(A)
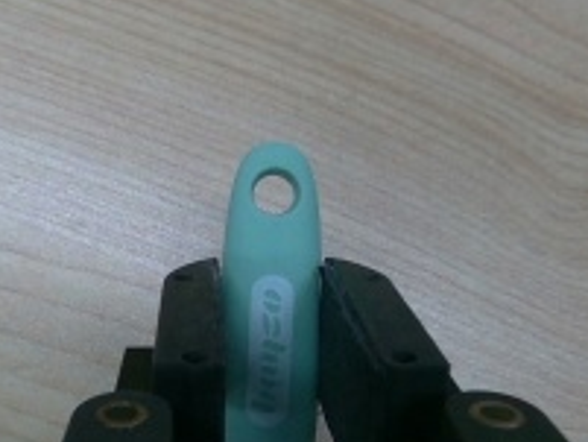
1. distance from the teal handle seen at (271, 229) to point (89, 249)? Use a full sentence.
Point (89, 249) lies at a distance from the teal handle seen at (271, 229) of about 5.0 centimetres.
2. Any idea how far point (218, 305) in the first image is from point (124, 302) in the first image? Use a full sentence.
A straight line from point (218, 305) in the first image to point (124, 302) in the first image would be 4.6 centimetres long.
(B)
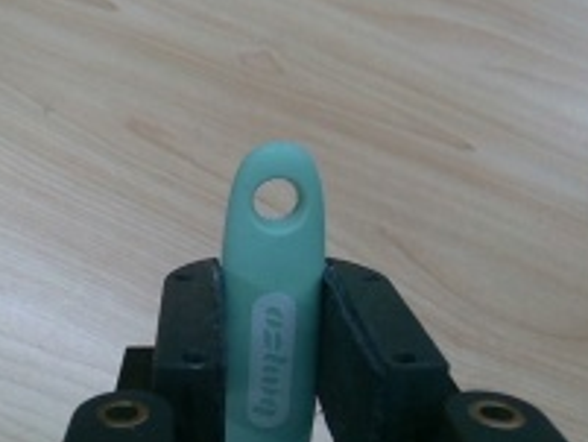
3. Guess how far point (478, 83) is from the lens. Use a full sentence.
The distance from the camera to point (478, 83) comes out to 31.6 centimetres.
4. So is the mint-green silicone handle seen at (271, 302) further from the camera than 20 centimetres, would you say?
No
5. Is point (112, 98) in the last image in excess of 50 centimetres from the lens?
No
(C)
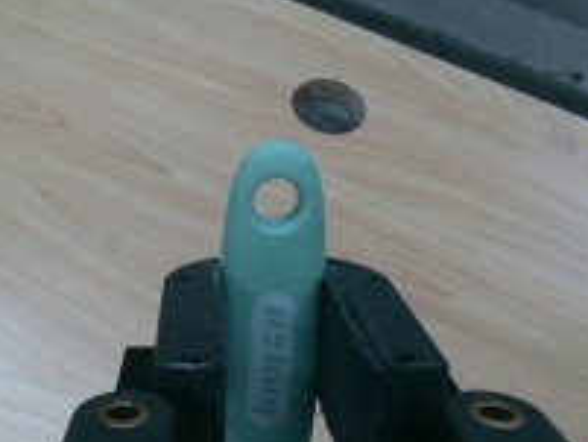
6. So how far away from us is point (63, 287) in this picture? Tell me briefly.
The camera is separated from point (63, 287) by 32.2 centimetres.
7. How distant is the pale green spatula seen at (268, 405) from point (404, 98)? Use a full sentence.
A straight line from point (404, 98) to the pale green spatula seen at (268, 405) would be 36.9 centimetres long.
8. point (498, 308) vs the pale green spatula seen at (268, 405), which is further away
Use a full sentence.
Comparing the pale green spatula seen at (268, 405) and point (498, 308), the more distant object is point (498, 308).
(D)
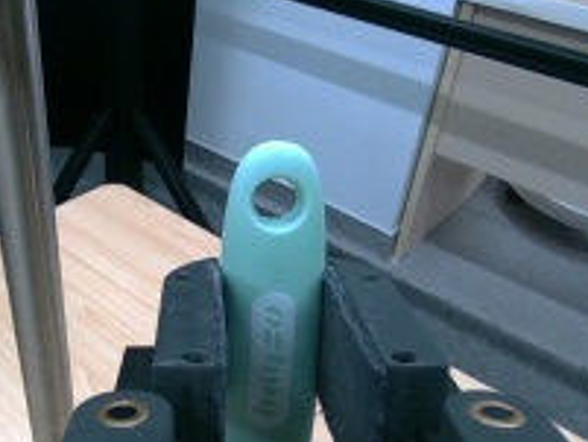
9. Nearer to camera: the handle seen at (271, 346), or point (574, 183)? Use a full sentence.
In the depth comparison of the handle seen at (271, 346) and point (574, 183), the closer one is the handle seen at (271, 346).
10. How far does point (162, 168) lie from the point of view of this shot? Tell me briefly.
The distance between the lens and point (162, 168) is 164.4 centimetres.
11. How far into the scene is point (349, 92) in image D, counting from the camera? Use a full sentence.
The distance from the camera to point (349, 92) in image D comes out to 164.2 centimetres.
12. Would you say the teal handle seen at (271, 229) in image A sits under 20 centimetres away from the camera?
Yes
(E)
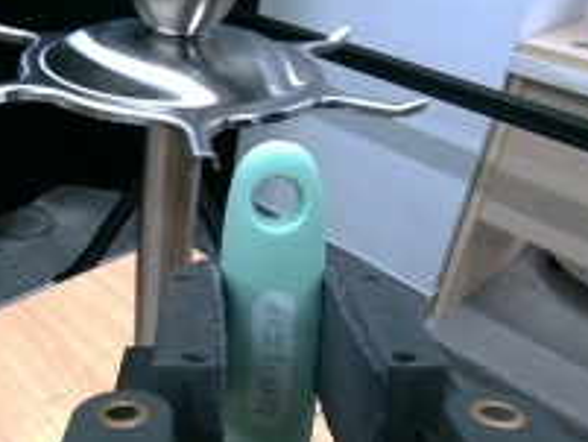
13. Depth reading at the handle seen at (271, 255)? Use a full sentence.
From the lens, the handle seen at (271, 255) is about 9.8 centimetres away.
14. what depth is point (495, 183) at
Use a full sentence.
Relative to the camera, point (495, 183) sits at a depth of 155.5 centimetres.
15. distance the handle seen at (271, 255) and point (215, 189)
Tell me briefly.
The handle seen at (271, 255) and point (215, 189) are 171.7 centimetres apart.
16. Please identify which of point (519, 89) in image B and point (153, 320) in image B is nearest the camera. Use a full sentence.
Measured from the camera, the closer of point (519, 89) in image B and point (153, 320) in image B is point (153, 320) in image B.
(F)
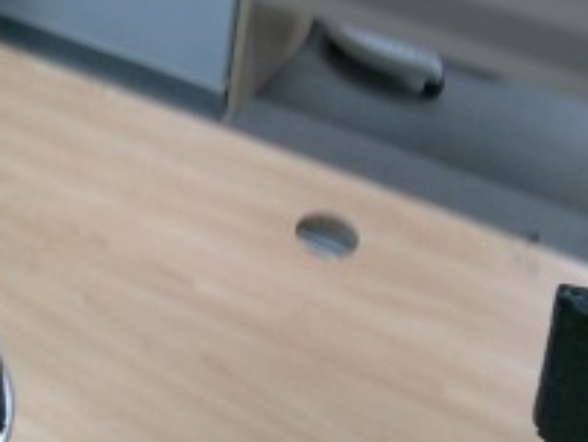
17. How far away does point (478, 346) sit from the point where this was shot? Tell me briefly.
The distance from the camera to point (478, 346) is 44.3 centimetres.
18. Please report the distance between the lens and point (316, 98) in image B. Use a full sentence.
Measured from the camera, point (316, 98) in image B is 29.6 centimetres away.
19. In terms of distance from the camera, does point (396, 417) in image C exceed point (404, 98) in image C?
No
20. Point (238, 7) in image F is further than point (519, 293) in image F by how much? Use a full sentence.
The additional distance from the camera to point (238, 7) in image F, beyond point (519, 293) in image F, is 105.5 centimetres.
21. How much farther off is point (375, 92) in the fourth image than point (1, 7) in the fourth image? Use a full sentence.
The camera's distance to point (375, 92) in the fourth image is greater than its distance to point (1, 7) in the fourth image by 144.5 centimetres.
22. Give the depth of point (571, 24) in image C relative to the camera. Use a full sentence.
From the lens, point (571, 24) in image C is about 155.4 centimetres away.
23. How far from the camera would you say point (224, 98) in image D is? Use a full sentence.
Point (224, 98) in image D is at a depth of 189.6 centimetres.
